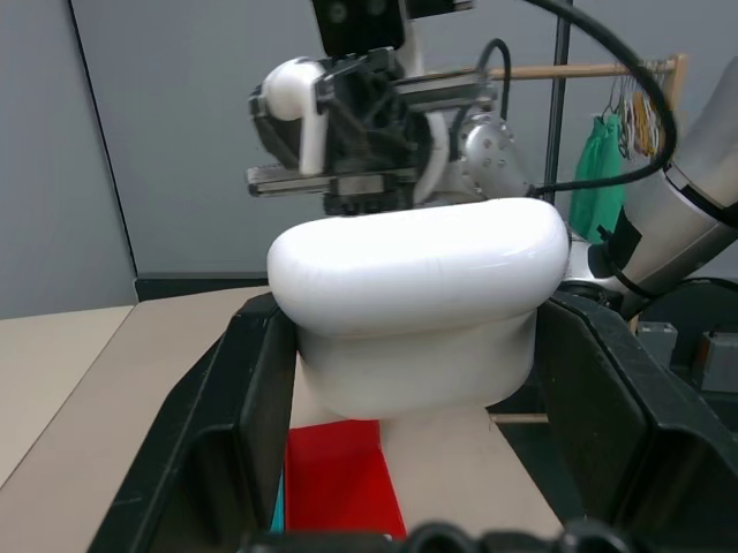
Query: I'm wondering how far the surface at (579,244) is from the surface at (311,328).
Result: A string stretched from the surface at (311,328) to the surface at (579,244) would measure 0.356 m.
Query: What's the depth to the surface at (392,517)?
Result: From the lens, the surface at (392,517) is about 0.278 m away.
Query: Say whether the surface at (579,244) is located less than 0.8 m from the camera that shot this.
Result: yes
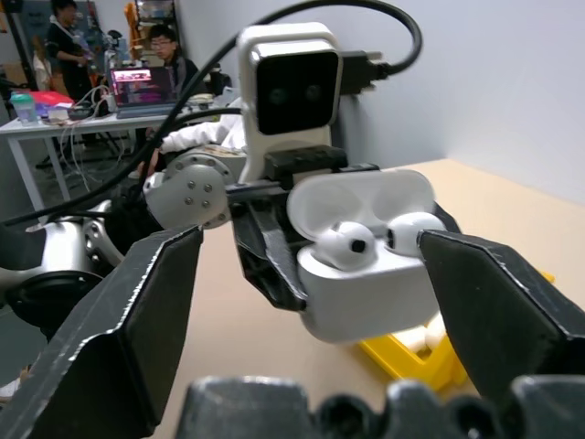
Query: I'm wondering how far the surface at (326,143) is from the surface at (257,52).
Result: A string stretched from the surface at (257,52) to the surface at (326,143) would measure 0.059 m.
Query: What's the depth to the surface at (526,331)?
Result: From the lens, the surface at (526,331) is about 0.064 m away.
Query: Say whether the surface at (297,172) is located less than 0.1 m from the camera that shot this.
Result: no
